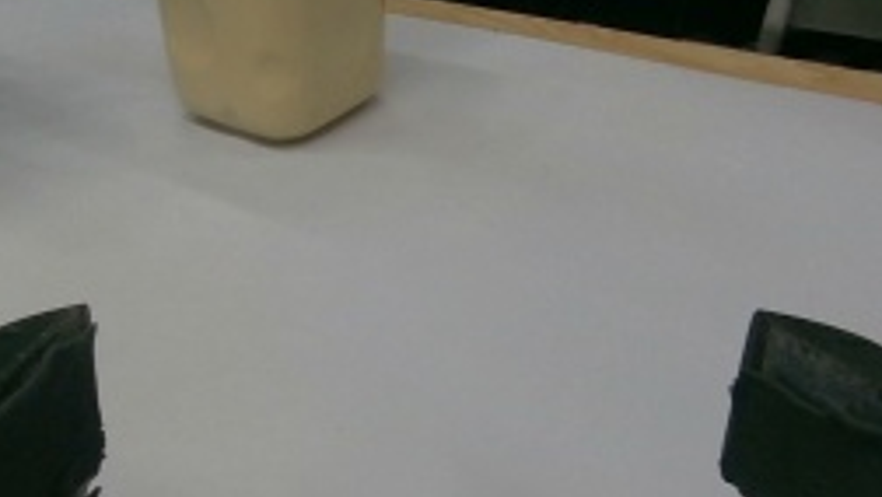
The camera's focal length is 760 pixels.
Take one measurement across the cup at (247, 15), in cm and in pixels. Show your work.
Actual size ~ 9.8 cm
Edges: (162, 15), (383, 15)
Size in pixels = 383 - 162 = 221 px
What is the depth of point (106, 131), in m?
0.368
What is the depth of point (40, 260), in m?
0.282
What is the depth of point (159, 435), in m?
0.212
